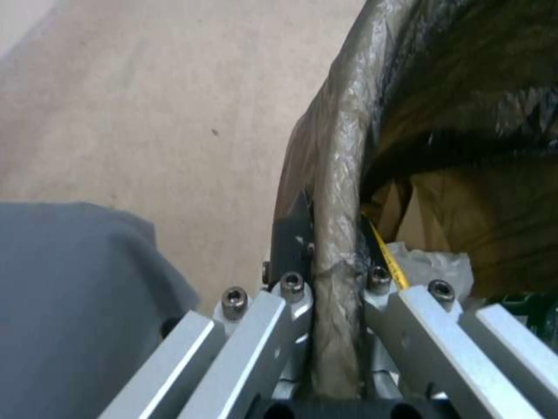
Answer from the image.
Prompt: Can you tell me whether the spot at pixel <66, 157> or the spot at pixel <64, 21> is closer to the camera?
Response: The spot at pixel <66, 157>

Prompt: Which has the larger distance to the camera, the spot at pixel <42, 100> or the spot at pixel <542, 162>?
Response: The spot at pixel <42, 100>

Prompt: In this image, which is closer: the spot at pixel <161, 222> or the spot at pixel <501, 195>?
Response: The spot at pixel <501, 195>

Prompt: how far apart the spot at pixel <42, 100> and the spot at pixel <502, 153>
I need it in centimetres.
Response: 108.7 cm

